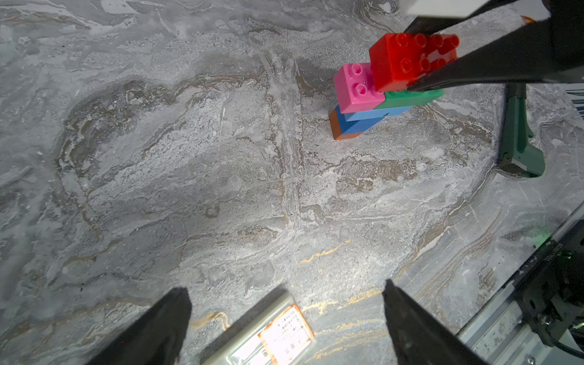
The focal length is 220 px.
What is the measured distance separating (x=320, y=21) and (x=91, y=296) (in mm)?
374

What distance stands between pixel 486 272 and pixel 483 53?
27.8cm

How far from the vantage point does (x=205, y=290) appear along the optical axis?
0.684 ft

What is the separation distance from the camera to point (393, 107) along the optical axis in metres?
0.202

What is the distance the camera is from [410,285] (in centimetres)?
26.4

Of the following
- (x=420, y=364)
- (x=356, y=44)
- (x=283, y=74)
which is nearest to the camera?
(x=420, y=364)

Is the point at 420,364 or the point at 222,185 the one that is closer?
the point at 420,364

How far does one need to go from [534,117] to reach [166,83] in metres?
0.560

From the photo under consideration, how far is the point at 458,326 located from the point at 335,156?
0.786 ft

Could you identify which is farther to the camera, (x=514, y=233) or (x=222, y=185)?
(x=514, y=233)

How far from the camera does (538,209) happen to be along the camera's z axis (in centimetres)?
33.8

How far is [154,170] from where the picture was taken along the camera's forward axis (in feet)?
0.699

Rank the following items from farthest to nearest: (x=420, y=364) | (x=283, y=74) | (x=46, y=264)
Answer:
1. (x=283, y=74)
2. (x=46, y=264)
3. (x=420, y=364)

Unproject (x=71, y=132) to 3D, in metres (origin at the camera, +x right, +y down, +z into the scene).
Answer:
(-0.206, -0.043, 0.200)

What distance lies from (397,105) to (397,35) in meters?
0.055

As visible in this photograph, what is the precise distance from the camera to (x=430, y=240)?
28.2 centimetres

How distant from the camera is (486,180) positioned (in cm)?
32.2

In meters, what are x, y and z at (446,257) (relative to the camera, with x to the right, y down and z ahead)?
(0.193, 0.088, 0.284)

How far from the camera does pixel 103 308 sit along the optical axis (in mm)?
186

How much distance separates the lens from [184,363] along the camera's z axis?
196 mm

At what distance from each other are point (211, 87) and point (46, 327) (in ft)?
0.793

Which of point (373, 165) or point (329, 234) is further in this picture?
point (373, 165)

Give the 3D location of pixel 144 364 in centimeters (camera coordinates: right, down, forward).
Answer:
(-4.5, 5.2, 6.9)
